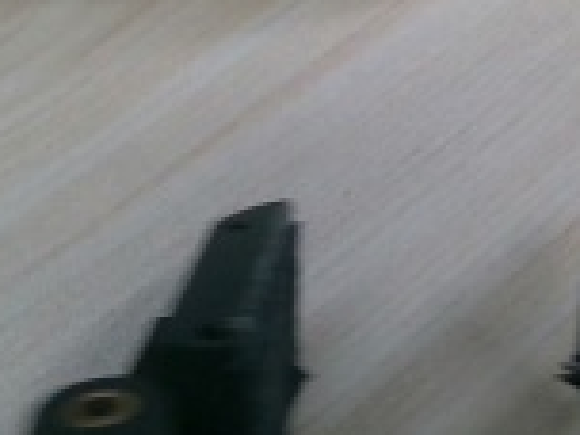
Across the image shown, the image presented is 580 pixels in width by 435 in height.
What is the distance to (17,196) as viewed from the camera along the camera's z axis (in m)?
0.131

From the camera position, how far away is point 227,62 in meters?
0.140

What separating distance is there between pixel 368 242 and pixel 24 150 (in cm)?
5.6

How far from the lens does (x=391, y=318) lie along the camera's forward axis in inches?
4.72

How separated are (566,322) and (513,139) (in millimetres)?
31

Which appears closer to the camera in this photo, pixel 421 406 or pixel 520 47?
pixel 421 406

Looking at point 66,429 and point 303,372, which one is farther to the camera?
point 303,372

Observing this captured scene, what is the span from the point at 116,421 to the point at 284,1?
0.312ft

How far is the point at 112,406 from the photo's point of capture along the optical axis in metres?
0.070

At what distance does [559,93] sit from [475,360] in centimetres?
4.9

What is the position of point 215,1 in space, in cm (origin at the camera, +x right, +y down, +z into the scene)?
(-1.2, -3.7, 14.6)

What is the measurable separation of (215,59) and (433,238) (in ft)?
0.157

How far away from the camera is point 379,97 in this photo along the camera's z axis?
0.446ft

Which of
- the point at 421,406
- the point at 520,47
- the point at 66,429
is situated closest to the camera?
the point at 66,429

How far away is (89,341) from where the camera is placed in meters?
0.120

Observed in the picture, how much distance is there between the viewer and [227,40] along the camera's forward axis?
0.142m

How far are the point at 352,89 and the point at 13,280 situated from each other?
0.060 meters

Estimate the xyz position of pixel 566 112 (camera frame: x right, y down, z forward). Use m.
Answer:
(0.046, -0.017, 0.134)

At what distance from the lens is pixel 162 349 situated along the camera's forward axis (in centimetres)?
7.3

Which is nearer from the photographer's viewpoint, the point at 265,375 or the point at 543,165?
the point at 265,375

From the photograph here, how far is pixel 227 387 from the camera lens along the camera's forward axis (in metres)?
0.072

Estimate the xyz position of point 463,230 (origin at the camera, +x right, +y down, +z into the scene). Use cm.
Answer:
(2.7, 0.2, 12.5)

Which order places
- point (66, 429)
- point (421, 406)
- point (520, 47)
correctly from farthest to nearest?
point (520, 47) → point (421, 406) → point (66, 429)
